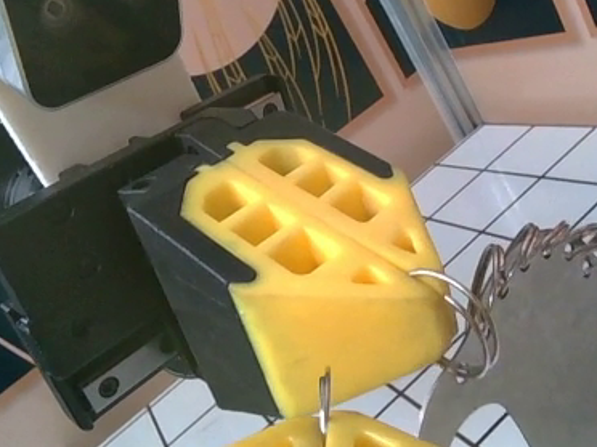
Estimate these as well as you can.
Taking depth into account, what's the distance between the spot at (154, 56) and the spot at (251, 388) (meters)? ~0.081 meters
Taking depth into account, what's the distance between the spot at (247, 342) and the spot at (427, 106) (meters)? ~0.870 meters
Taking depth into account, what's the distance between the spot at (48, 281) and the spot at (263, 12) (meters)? ~0.741 meters
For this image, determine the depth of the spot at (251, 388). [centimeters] Approximately 13.7 centimeters.
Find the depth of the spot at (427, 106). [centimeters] About 94.7 centimeters.
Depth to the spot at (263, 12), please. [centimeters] About 82.9 centimeters.
